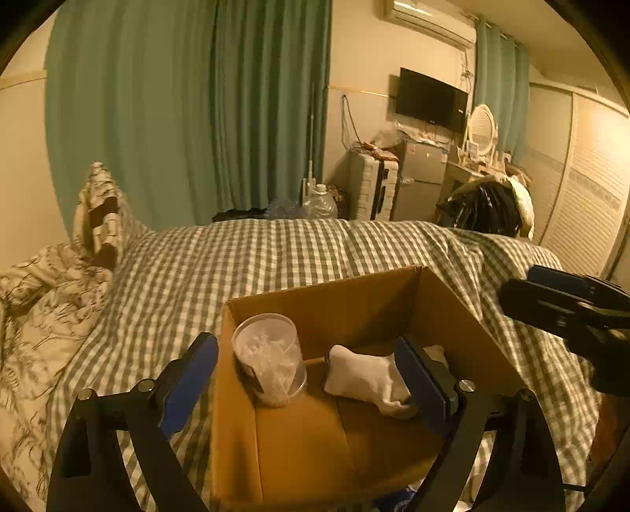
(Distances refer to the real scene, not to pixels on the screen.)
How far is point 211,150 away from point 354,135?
47.68 inches

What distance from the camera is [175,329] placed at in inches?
11.14

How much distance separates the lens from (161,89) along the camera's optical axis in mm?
761

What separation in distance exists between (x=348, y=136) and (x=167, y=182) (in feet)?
4.804

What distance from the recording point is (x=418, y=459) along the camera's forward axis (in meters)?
0.163

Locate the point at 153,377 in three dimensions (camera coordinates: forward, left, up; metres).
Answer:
(0.229, 0.183, -0.129)

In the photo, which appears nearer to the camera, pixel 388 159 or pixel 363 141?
pixel 388 159

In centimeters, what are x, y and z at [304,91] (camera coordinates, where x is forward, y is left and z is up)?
(158.1, 1.2, 145.4)

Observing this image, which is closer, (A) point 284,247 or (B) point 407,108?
(A) point 284,247

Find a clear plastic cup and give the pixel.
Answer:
(272, 358)

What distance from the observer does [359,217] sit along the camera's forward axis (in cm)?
177.1

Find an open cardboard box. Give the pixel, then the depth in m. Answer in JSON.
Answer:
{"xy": [354, 307], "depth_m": 0.258}

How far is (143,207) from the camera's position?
0.856m

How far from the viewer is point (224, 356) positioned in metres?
0.182

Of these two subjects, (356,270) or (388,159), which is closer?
(356,270)

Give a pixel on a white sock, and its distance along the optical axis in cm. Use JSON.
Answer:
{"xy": [366, 378], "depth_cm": 21.4}

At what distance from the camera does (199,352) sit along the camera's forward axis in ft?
0.306

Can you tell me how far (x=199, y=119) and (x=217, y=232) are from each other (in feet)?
4.710

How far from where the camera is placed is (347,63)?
141.7 centimetres

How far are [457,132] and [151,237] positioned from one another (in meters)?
2.477
